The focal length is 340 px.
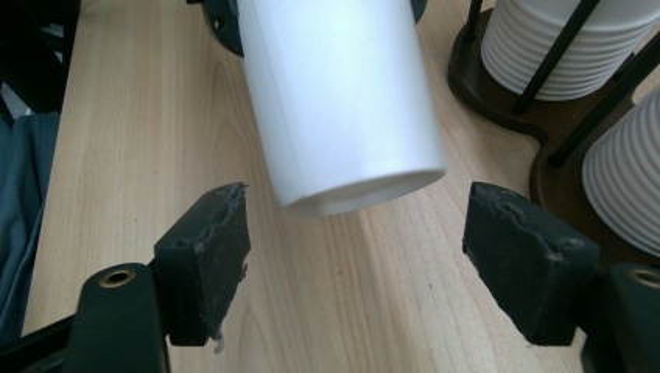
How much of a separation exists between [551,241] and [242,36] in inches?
4.01

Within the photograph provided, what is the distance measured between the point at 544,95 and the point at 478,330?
5.36 inches

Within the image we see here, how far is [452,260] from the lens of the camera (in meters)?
0.175

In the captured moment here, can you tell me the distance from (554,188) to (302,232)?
0.444ft

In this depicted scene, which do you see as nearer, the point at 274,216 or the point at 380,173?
the point at 380,173

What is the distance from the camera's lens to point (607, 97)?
13.9 centimetres

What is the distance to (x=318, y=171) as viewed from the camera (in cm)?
9.1

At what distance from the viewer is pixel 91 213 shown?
21.2cm

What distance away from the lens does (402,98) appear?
94mm

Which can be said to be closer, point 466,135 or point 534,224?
point 534,224

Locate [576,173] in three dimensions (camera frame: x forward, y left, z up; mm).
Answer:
(175, -130, 7)

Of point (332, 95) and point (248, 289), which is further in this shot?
point (248, 289)

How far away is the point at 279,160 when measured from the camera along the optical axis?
0.099 meters

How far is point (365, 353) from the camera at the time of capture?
0.526ft

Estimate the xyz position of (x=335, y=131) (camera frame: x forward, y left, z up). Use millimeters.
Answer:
(90, -2, 15)

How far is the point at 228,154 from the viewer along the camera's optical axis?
0.220 meters

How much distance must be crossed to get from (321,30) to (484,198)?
6.3cm
